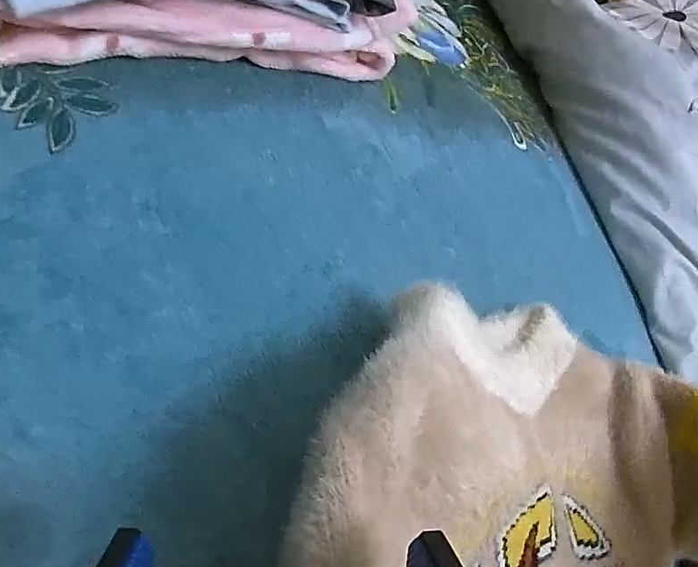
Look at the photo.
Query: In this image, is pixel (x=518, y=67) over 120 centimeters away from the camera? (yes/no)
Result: No.
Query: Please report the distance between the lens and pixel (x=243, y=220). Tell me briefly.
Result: Looks like 25.2 centimeters.
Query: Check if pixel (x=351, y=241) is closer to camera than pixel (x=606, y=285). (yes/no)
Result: Yes.
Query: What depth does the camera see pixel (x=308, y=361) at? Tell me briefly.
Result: That's 23.6 centimeters.
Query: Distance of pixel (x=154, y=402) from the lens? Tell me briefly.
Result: Close to 18.6 centimeters.
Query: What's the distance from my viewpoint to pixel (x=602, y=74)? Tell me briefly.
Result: Approximately 51.1 centimeters.
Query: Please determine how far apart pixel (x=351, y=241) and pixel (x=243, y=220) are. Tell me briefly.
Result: About 6.2 centimeters.
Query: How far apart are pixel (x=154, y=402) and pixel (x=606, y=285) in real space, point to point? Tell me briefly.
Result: About 41.6 centimeters.
